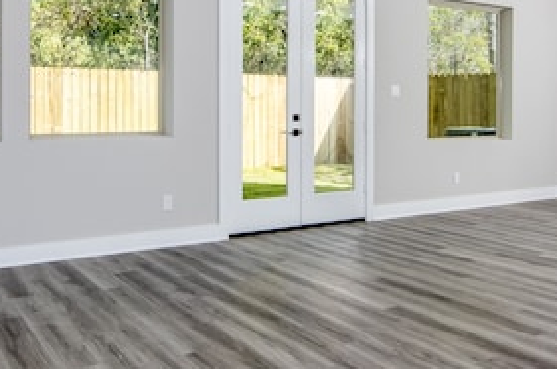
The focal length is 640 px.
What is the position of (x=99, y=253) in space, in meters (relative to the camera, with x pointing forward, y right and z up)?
(4.74, -1.34, -0.50)

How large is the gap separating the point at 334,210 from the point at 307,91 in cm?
117

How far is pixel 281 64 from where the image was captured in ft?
18.5

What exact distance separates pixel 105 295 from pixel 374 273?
1776 millimetres

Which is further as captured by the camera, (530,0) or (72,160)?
(530,0)

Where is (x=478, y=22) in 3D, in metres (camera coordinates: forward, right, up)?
(7.34, 2.30, 1.89)

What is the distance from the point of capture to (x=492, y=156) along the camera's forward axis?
7.42m

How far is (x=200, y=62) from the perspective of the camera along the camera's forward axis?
512cm

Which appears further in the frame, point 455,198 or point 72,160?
point 455,198

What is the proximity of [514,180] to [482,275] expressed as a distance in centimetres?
357

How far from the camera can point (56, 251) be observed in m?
4.55

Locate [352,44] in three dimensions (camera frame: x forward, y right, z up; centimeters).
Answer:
(609, 71, 137)

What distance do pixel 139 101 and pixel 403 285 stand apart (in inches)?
97.7

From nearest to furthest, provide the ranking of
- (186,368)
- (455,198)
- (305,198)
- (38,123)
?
(186,368), (38,123), (305,198), (455,198)

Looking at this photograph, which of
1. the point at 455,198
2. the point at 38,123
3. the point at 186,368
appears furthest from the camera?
the point at 455,198

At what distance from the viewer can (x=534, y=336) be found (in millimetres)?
3293

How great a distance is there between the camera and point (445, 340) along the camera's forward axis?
320 cm

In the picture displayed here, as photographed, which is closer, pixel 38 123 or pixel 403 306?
pixel 403 306

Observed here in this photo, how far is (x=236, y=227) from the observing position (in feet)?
18.0

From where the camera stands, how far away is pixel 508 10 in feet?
24.4

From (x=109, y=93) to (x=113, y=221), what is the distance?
100 centimetres

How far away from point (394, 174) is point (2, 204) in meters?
3.78

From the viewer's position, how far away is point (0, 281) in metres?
4.03
